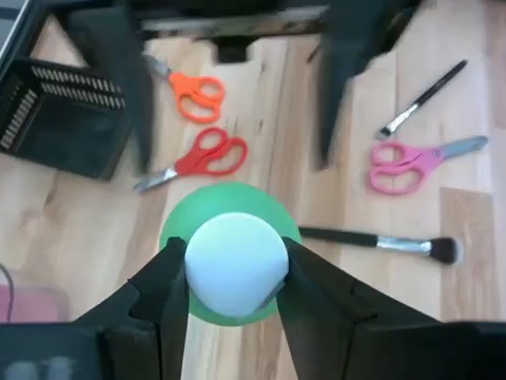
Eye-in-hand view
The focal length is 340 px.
For the white cap at [235, 253], the width is 2.6 cm.
Measured from the camera, the white cap at [235, 253] is 8.8 cm away.
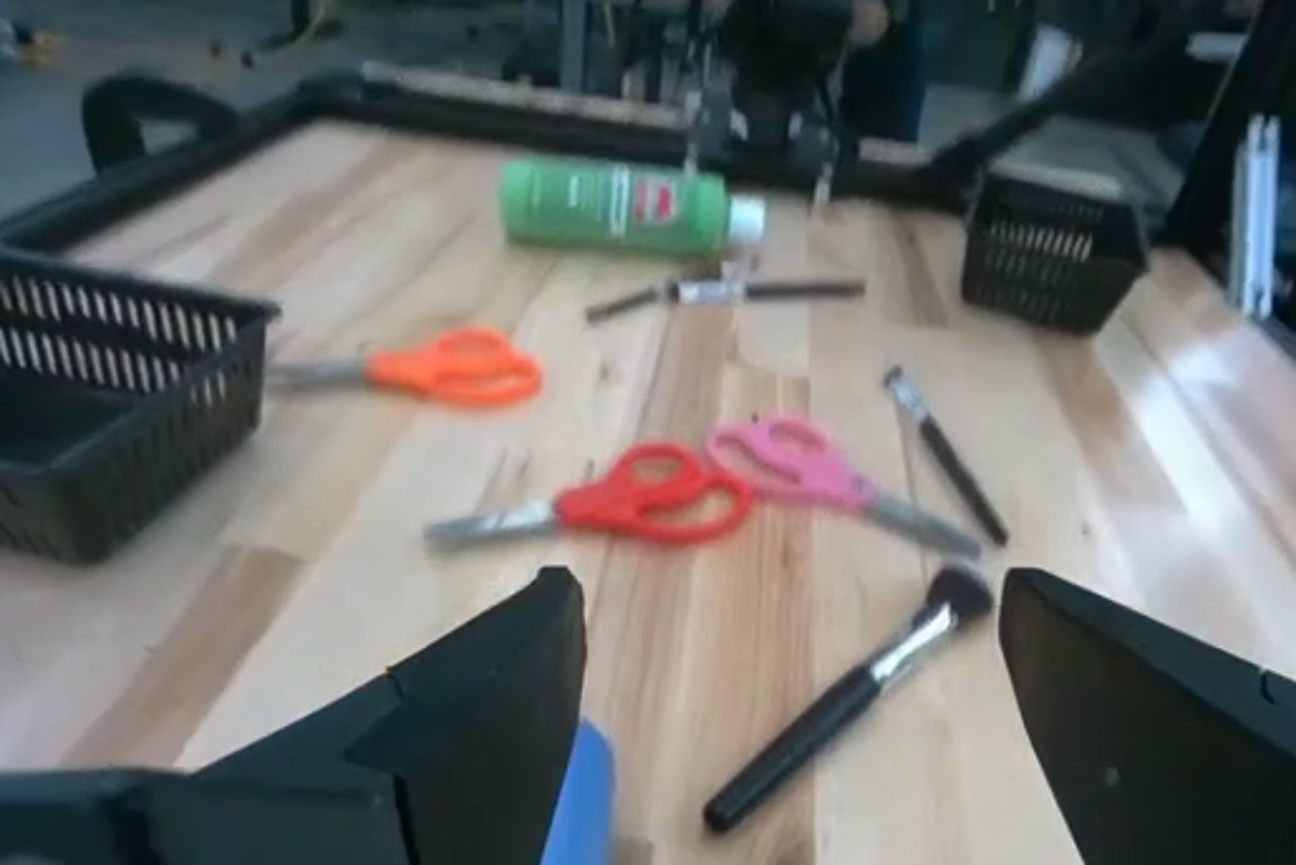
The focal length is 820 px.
For the green bottle, the width is 5.0 cm.
Measured from the camera, the white cap is 51.9 cm away.
